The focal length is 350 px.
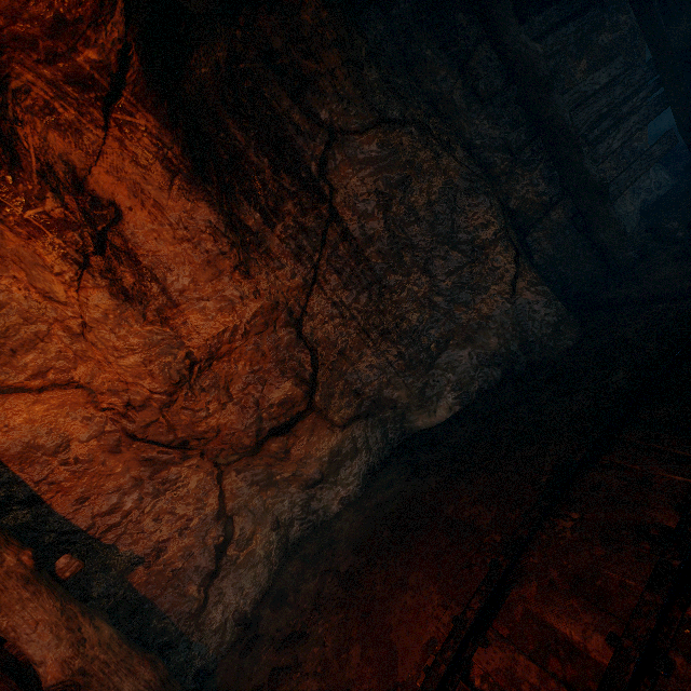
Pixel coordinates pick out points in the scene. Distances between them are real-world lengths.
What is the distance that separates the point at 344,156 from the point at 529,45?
243cm

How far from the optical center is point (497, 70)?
4.09 metres

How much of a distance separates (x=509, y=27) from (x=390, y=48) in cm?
132

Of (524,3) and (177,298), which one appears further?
(524,3)

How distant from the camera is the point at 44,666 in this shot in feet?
7.08

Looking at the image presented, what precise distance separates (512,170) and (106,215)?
15.3 ft

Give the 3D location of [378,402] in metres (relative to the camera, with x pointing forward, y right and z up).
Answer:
(4.29, 0.41, -0.70)

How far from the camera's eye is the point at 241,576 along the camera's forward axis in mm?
3508

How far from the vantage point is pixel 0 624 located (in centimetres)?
212

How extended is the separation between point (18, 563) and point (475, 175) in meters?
5.46

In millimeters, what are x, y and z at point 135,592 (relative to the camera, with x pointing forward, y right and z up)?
(3115, -1893, -2224)

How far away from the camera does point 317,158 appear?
3615mm

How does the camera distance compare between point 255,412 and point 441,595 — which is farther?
point 255,412

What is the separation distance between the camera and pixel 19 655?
2.37 m

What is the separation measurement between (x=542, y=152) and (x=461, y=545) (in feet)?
16.1

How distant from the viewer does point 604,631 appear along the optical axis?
1715 millimetres

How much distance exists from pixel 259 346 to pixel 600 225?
4.40m

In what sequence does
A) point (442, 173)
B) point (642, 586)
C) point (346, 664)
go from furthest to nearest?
point (442, 173), point (346, 664), point (642, 586)

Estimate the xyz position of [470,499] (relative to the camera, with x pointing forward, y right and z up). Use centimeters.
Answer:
(296, 107, -132)

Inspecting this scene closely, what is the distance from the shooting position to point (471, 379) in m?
4.31

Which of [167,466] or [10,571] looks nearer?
[10,571]

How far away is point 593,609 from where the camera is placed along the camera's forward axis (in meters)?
1.81

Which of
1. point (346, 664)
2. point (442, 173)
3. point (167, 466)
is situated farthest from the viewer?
point (442, 173)
